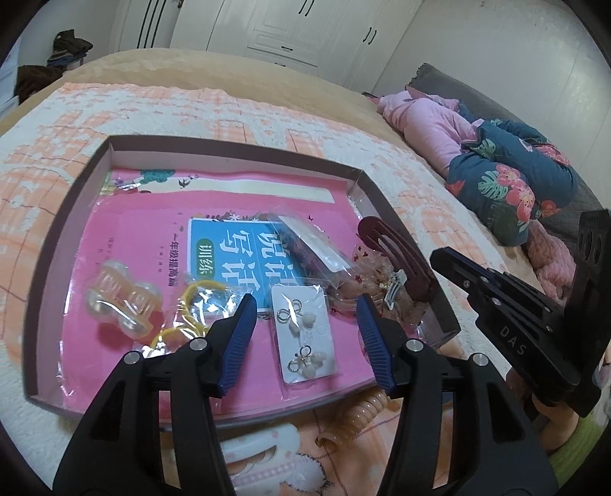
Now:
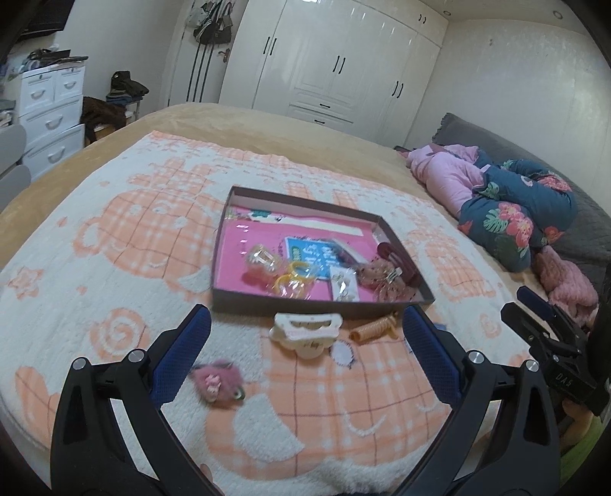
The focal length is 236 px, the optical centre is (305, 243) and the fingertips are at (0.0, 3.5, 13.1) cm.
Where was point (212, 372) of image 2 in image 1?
out of view
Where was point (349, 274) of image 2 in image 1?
[313, 303]
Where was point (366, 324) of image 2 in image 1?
[348, 412]
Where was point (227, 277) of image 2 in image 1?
[78, 331]
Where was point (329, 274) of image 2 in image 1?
[272, 304]
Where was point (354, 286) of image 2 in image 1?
[325, 324]
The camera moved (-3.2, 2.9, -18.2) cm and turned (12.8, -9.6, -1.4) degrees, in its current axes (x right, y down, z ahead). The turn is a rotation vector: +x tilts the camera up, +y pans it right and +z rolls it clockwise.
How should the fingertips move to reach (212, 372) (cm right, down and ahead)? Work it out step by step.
Same point in image 1: out of view, so can't triangulate
Estimated depth ≈ 14.8 cm
Right of the camera ≈ -7.0 cm
Down from the camera ≈ 9.7 cm
Offset = (right, down, depth) − fingertips = (-7.0, 9.7, 14.8) − (0.0, 3.5, 13.1) = (-7.0, 6.2, 1.7) cm
Between the fingers? no
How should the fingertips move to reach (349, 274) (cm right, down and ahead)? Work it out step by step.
Same point in image 1: (313, 303)
Lens distortion: small
Corrected for the turn = (313, 303) rotated by (-12.8, 9.6, 1.4) degrees = (354, 366)
Disparity in y = 366 − 274 = 92 px
Pixels from centre = 366 − 243 = 123 px
Depth = (focal length × move down − pixels from centre × move ahead) / disparity = (236 × 2.9 − 123 × (-18.2)) / 92 = (684.4 − (-2238.6)) / 92 = 2923 / 92 = 31.8 cm
Right of the camera ≈ 6.0 cm
Down from the camera ≈ 4.3 cm
Offset = (right, down, depth) − fingertips = (6.0, 4.3, 31.8) − (0.0, 3.5, 13.1) = (6.0, 0.8, 18.7) cm
Between the fingers? no
